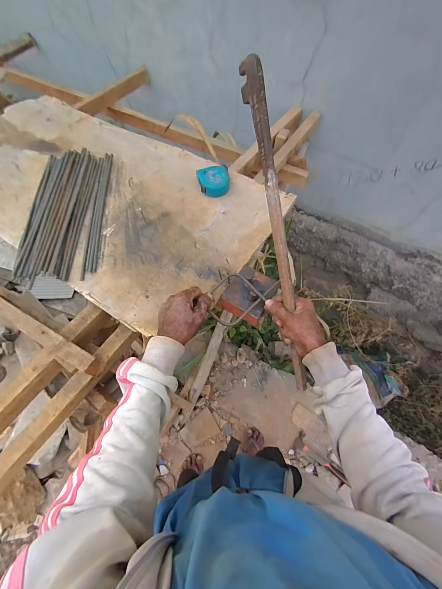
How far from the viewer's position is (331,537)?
9.10 inches

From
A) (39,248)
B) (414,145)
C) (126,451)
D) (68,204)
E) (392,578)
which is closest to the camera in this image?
(392,578)

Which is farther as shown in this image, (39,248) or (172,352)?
(39,248)

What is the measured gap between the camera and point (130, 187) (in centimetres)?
69.2

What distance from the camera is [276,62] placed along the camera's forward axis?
910 millimetres

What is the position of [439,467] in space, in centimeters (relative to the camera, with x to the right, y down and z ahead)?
(106.4, 84.1, 120.4)

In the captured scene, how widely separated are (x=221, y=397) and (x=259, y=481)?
97.3cm

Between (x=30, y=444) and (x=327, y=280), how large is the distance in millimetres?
1624

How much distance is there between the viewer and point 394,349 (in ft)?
5.567

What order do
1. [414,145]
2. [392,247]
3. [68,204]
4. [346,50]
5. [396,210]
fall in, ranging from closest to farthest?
[68,204] → [346,50] → [414,145] → [396,210] → [392,247]

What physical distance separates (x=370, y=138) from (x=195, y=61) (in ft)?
2.560

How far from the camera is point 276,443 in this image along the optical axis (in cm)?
127.0

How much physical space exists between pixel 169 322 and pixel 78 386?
0.896 ft

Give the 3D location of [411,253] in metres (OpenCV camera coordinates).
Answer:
(0.953, -0.203, 1.240)

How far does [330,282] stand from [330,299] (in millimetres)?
290

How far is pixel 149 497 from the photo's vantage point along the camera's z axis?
0.333m

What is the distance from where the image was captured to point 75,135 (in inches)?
32.07

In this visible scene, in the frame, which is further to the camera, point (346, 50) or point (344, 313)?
point (344, 313)

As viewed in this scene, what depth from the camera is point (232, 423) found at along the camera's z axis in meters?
1.309

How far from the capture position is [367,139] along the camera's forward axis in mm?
954

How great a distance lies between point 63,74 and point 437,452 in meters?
2.891

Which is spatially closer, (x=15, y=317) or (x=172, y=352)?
(x=172, y=352)

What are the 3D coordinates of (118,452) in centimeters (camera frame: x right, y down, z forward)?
(-12.8, 19.9, 31.7)
